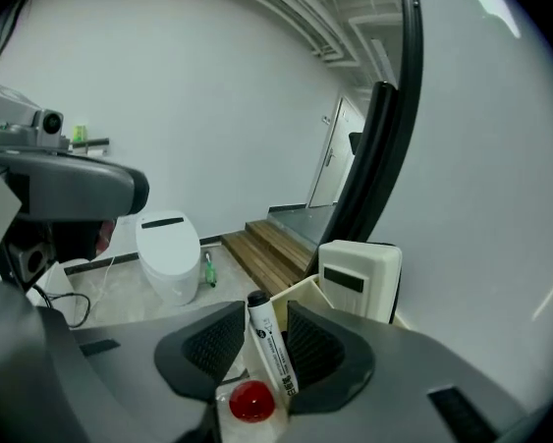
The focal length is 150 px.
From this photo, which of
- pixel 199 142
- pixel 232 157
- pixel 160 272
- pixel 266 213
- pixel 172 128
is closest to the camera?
pixel 160 272

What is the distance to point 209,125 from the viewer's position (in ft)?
3.668

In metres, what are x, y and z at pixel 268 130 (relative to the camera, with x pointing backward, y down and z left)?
(-1.527, -1.023, 0.073)

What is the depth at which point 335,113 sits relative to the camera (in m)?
2.094

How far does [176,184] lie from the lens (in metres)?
1.155

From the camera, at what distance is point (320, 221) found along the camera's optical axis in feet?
8.010

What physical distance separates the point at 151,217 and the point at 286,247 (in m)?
1.353

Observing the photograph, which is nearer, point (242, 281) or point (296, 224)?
point (242, 281)

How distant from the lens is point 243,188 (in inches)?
65.68

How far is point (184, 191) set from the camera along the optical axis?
4.053 feet

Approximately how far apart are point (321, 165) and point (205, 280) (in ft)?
7.989

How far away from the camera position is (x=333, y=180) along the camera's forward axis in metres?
2.996

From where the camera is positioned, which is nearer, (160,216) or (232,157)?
(160,216)

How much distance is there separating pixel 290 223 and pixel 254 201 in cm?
56.3

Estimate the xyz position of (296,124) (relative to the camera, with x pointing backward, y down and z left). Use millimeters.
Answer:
(-1727, -1240, -266)

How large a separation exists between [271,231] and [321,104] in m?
1.957

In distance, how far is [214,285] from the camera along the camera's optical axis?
3.834 feet

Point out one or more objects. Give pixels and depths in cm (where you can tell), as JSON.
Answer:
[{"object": "white wall", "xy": [193, 103], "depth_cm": 93.5}, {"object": "toilet", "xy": [169, 257], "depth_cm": 75.5}, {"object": "tilted white marker", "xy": [270, 349]}]
